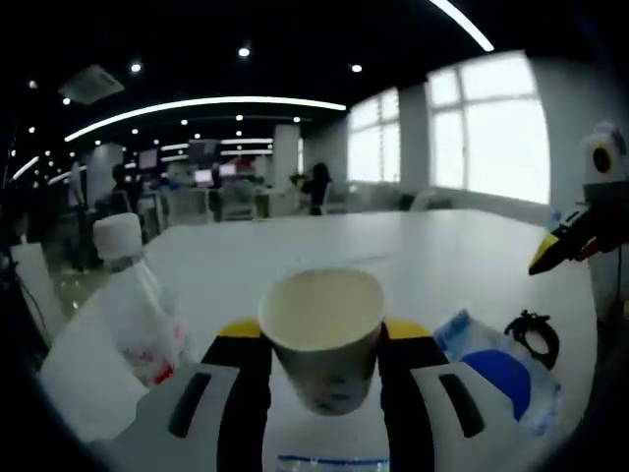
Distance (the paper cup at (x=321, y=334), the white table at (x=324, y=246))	20 inches
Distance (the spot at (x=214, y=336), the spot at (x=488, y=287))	19 inches
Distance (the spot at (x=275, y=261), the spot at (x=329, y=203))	92 inches
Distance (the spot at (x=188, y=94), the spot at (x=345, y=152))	147 inches
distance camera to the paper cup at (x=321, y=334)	3 inches
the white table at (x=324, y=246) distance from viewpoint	23 inches
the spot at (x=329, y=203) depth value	109 inches
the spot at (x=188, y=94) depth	107 inches
